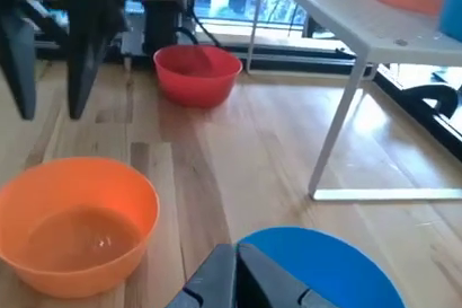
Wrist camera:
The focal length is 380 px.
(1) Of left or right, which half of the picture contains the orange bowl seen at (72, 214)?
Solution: left
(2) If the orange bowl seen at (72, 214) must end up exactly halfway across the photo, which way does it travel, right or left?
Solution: right
